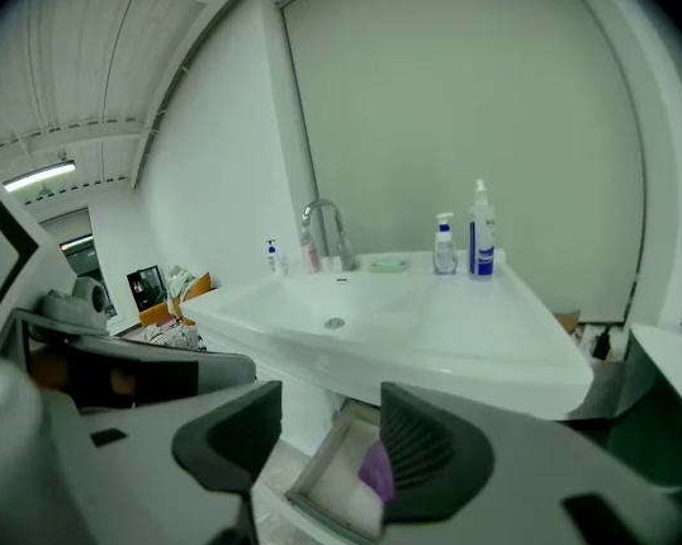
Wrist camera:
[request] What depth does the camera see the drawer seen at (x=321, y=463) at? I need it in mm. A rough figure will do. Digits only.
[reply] 270
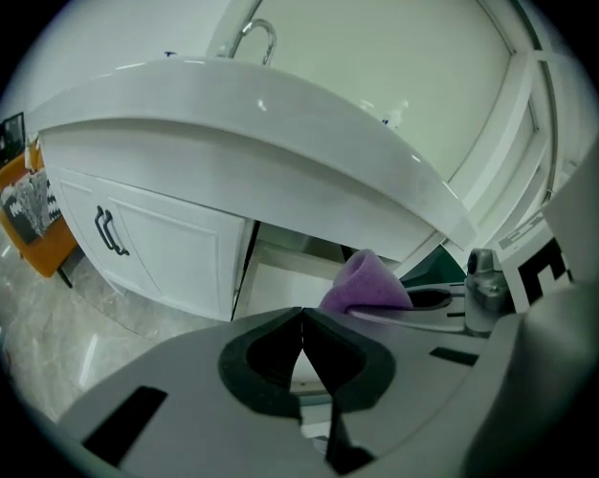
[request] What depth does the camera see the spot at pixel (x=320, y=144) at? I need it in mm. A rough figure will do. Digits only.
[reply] 88
